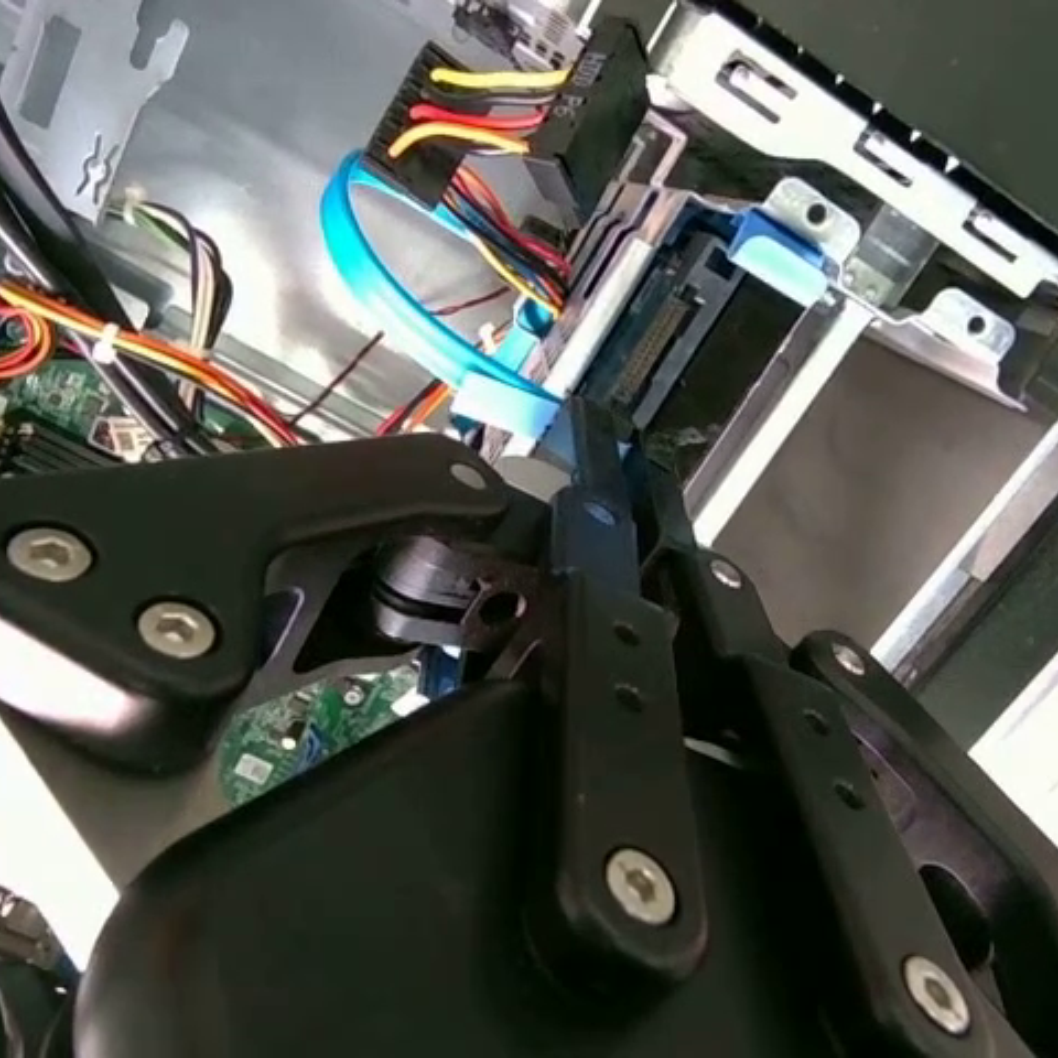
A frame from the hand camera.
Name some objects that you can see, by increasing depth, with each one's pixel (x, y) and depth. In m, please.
- black power connector: [428, 168], 0.154 m
- black cable: [197, 243], 0.246 m
- green circuit board: [69, 393], 0.295 m
- green circuit board: [265, 746], 0.351 m

